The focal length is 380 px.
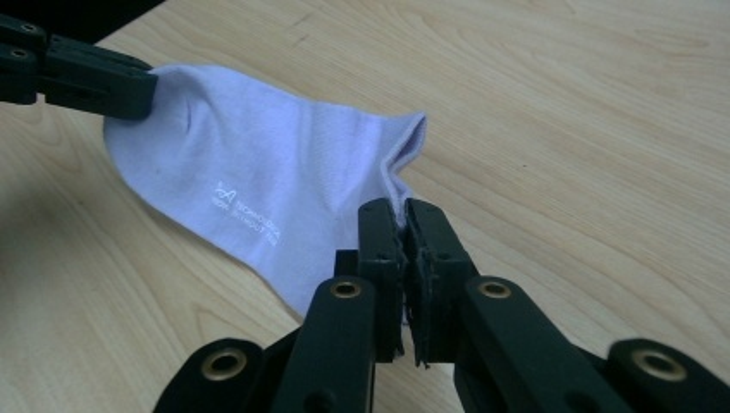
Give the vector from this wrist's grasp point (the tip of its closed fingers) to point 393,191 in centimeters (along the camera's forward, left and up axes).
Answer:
(0.8, 0.0, 1.1)

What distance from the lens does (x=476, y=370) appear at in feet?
0.22

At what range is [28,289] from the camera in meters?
0.19

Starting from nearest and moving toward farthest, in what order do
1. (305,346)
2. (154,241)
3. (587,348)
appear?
(305,346) → (587,348) → (154,241)

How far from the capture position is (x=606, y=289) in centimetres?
14.7

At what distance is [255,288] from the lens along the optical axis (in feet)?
0.57

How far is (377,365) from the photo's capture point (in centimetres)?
14.6

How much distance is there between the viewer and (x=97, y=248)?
20.0 centimetres

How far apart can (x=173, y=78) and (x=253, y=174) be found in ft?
0.19

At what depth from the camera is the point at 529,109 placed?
20.4 cm

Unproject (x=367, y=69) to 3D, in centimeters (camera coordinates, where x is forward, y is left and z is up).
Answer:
(24.4, -0.2, 8.9)

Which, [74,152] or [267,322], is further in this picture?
[74,152]

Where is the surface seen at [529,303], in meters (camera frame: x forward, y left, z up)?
(0.066, -0.029, -0.017)

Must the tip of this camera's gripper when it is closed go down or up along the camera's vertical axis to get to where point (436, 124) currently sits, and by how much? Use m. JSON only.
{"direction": "up", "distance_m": 0.052}

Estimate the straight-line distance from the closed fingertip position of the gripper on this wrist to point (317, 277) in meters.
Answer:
0.06

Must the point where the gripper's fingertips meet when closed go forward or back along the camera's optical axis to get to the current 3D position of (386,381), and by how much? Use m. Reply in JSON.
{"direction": "forward", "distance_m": 0.030}

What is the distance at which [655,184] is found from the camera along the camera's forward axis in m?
0.17

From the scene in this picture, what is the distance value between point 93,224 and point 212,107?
10.1cm

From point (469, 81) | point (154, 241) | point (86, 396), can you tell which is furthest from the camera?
point (469, 81)

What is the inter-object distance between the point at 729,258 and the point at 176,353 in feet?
0.75

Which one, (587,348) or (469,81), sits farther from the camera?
(469,81)

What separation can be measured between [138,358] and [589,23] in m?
0.31

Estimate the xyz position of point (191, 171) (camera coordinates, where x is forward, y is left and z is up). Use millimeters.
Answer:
(186, 86, 17)

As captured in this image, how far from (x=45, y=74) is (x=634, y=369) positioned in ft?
0.68

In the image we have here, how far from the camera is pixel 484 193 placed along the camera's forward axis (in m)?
0.18

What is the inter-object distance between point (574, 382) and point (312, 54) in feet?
0.85

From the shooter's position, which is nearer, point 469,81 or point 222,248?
point 222,248
